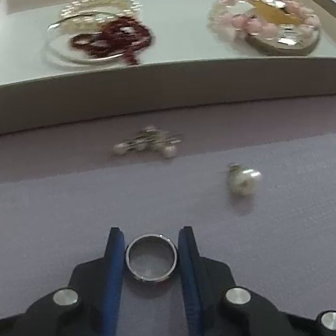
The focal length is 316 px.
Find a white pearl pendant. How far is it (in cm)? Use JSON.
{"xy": [241, 181], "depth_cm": 14.1}
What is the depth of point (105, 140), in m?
0.164
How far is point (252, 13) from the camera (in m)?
0.245
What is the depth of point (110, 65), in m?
0.204
